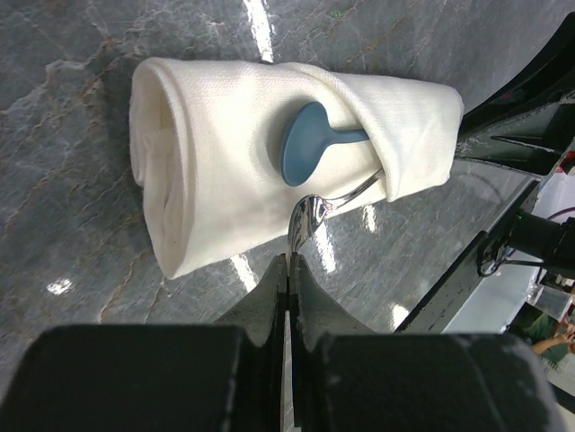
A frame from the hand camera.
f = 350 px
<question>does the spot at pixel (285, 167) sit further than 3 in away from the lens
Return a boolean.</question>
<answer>True</answer>
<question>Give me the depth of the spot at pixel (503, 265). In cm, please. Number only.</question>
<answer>64.7</answer>
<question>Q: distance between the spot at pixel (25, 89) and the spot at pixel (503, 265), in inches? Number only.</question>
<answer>28.6</answer>
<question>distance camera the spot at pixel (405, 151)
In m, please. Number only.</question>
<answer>0.231</answer>
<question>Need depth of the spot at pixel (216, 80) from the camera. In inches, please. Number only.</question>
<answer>5.1</answer>
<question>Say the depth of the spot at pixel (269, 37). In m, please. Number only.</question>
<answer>0.170</answer>
